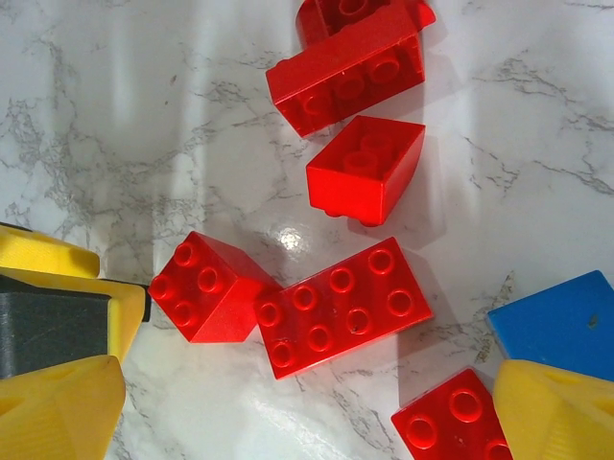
### Need depth of the blue brick located at (561, 321) from the camera.
0.103 meters.

### For point (397, 142) and point (106, 371), whose distance to the camera is larger?
Point (397, 142).

### Of point (320, 76) and point (191, 30), which sits deeper in the scene?
Point (191, 30).

### Could you estimate how far point (540, 284) is from the camera?
0.134 meters.

### Point (139, 399) is how far from the camera?
0.186 meters.

### Estimate, in the real 3D scene, the distance from the blue brick located at (561, 321) to point (320, 76).
0.122 meters.

### Say the depth of point (511, 103).
0.154 meters.

### Report the point-to-point distance between point (106, 371) and point (397, 142).
0.127 meters.

